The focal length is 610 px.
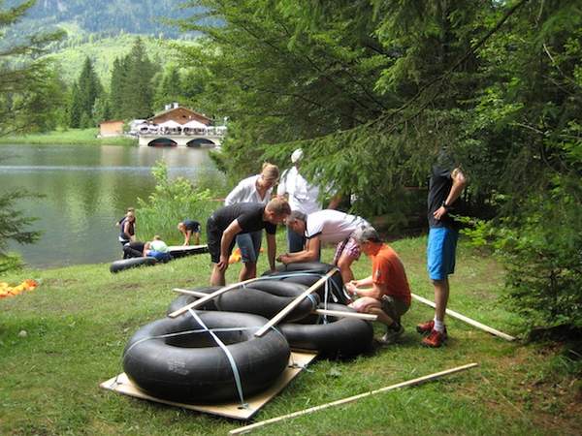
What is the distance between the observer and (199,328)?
490cm

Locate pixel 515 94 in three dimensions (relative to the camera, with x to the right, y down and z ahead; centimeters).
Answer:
(134, -74, 365)

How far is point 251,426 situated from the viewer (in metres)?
3.86

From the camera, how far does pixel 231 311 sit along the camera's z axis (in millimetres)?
5355

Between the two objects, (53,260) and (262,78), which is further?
(53,260)

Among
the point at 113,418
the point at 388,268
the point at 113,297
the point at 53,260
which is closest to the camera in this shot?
the point at 113,418

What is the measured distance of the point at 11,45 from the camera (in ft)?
26.1

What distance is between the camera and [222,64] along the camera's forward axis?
36.4 ft

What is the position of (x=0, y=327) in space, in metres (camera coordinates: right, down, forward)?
(-3.06, 1.15, 6.45)

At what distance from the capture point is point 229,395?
4.17 m

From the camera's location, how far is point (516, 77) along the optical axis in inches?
150

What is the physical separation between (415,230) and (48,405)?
31.7 ft

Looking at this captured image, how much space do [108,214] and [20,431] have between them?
2009 cm

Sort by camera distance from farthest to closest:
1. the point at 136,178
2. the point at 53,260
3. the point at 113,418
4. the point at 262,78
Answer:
the point at 136,178 → the point at 53,260 → the point at 262,78 → the point at 113,418

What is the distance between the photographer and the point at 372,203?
4.23 m

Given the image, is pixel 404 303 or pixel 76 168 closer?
pixel 404 303

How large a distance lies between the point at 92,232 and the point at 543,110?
18449 millimetres

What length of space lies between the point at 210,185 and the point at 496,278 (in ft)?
67.8

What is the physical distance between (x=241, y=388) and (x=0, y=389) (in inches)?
72.2

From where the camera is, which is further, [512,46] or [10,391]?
[512,46]

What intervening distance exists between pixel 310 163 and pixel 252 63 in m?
6.74

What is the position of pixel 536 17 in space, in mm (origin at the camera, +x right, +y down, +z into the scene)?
(1402, -1142, 3490)

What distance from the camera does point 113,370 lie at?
16.2 ft
